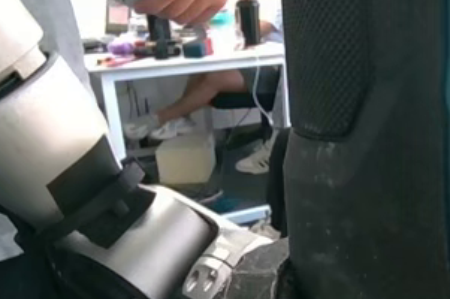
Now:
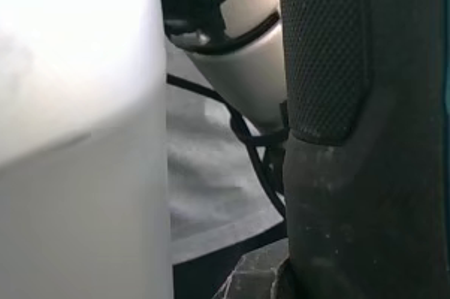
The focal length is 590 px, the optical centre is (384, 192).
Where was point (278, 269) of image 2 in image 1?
on the gripper
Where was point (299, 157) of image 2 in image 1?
on the gripper
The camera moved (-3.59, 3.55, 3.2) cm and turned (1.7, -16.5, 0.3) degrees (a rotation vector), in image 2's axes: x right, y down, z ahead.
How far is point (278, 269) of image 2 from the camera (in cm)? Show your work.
Same point in image 1: it moves with the camera, so can't triangulate
Depth ≈ 8.0 cm
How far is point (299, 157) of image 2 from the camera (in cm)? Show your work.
Same point in image 1: it moves with the camera, so can't triangulate
Depth ≈ 7.3 cm
